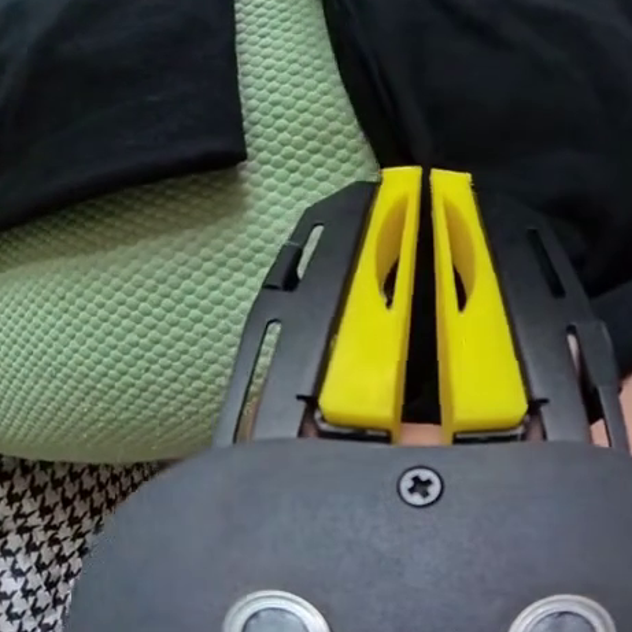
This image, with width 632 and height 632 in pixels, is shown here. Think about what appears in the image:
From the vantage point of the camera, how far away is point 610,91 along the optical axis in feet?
0.532

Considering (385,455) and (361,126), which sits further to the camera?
(361,126)

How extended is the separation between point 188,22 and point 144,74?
4.2 cm

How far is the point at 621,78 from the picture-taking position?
158mm

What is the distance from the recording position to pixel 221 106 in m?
0.199

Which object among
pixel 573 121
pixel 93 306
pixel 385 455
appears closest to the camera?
pixel 385 455

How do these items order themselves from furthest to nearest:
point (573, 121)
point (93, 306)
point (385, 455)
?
1. point (93, 306)
2. point (573, 121)
3. point (385, 455)

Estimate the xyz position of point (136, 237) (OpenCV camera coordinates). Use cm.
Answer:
(-11.6, -4.2, 23.6)

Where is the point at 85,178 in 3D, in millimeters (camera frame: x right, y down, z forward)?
(-142, -68, 205)

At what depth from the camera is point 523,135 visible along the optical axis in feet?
0.600

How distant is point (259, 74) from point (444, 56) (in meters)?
0.121

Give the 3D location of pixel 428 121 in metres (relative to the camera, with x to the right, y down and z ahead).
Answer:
(0.062, -0.111, 0.194)

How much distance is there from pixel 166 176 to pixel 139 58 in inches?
2.95

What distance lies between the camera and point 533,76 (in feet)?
0.572

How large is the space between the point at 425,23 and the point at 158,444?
350 millimetres

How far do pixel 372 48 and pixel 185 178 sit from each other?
143mm

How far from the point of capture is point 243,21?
210mm

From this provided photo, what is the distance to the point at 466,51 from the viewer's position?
0.182 m

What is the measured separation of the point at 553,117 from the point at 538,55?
45 millimetres

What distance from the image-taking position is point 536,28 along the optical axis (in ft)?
0.554

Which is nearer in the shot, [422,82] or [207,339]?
[422,82]

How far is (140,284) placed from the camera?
239 millimetres

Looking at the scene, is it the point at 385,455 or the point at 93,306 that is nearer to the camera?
the point at 385,455
